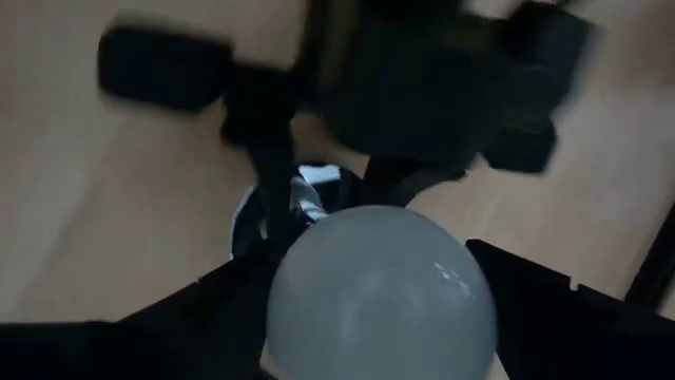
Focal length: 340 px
What is the depth value of the bulb at [380, 301]? Answer in inches. Roughly 3.1 inches.
Camera-wise, the surface at [215, 49] or the surface at [196, 272], which is closer? The surface at [215, 49].
How far back from the lens is the surface at [255, 287]? Answer in inches. Roughly 3.3 inches.
Find the distance between the surface at [450, 361] and the camera. Answer in inches. Roughly 3.1 inches.
the depth at the surface at [127, 184]? Answer in inches. Roughly 7.1 inches.
So how far away from us is the surface at [459, 264] in this picture? Answer in inches. Roughly 3.4 inches.
the depth at the surface at [214, 42]? Answer in inches. Roughly 4.4 inches.
